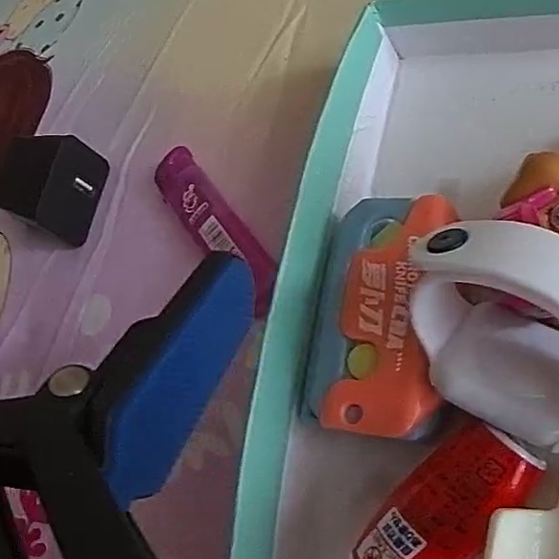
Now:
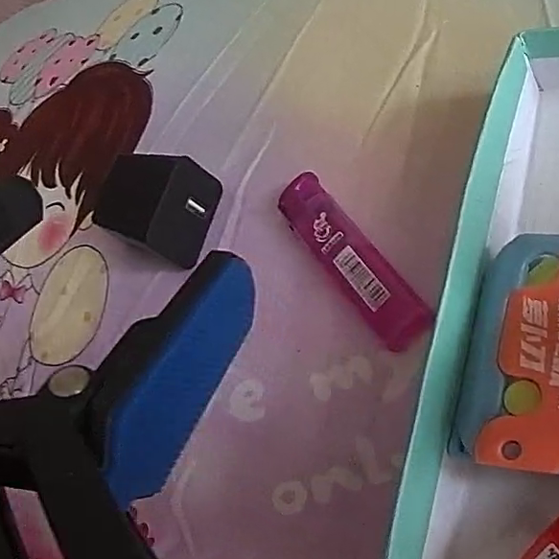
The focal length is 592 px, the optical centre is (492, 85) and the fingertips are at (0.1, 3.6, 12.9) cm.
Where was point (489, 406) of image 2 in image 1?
[333, 369]
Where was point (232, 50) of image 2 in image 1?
[123, 33]
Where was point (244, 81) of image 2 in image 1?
[131, 63]
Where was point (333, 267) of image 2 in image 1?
[199, 236]
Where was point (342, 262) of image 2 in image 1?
[206, 231]
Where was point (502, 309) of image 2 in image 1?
[345, 272]
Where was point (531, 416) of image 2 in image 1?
[371, 379]
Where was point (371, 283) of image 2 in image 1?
[230, 250]
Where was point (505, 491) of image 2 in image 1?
[351, 455]
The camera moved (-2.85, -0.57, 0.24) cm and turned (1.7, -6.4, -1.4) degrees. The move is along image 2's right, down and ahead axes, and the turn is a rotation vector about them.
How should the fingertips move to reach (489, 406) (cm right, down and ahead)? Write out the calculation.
In image 1: (333, 369)
Lens distortion: too large to triangulate
Depth ~ 13.9 cm
Right of the camera ~ -0.1 cm
Down from the camera ~ 8.4 cm
Offset = (right, down, depth) - fingertips = (-0.1, 8.4, 13.9) - (0.1, 3.6, 12.9) = (-0.2, 4.8, 1.0) cm
If I closed now, would that point be between the fingertips? no
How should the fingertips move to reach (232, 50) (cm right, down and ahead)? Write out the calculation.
In image 1: (123, 33)
Lens distortion: too large to triangulate
Depth ~ 29.6 cm
Right of the camera ~ -14.0 cm
Down from the camera ~ -1.9 cm
Offset = (right, down, depth) - fingertips = (-14.0, -1.9, 29.6) - (0.1, 3.6, 12.9) = (-14.1, -5.5, 16.7) cm
If I closed now, would that point be between the fingertips? no
